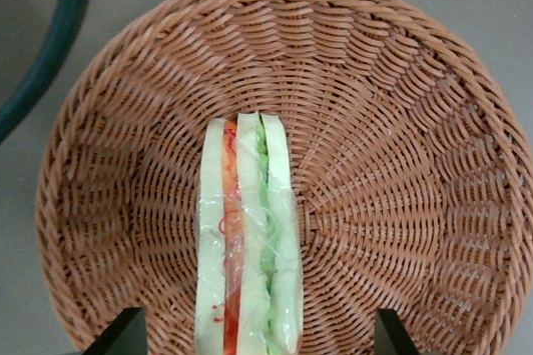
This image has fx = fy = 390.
Question: Camera-to-sandwich at (247, 256) range?
A) 7.2 in B) 1.8 in C) 0.9 in D) 3.6 in
Answer: A)

Question: lateral/vertical alignment correction for the sandwich at (247, 256)
Answer: Left: 0.3 in, then up: 0.7 in.

